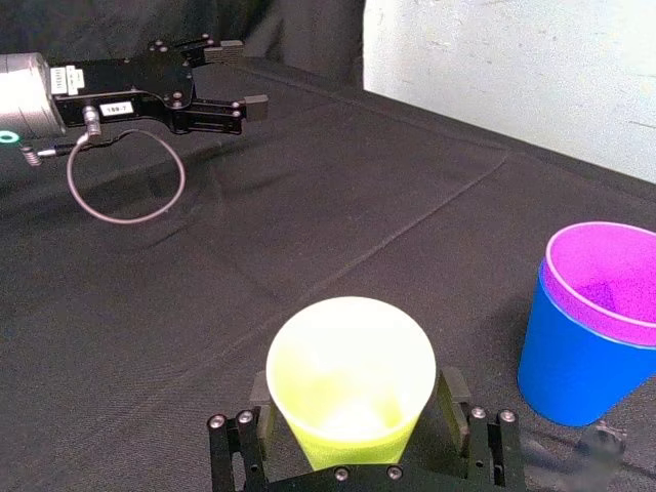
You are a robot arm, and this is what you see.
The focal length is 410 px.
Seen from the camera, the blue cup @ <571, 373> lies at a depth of 7.1 inches.
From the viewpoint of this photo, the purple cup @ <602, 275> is 8.1 inches away.
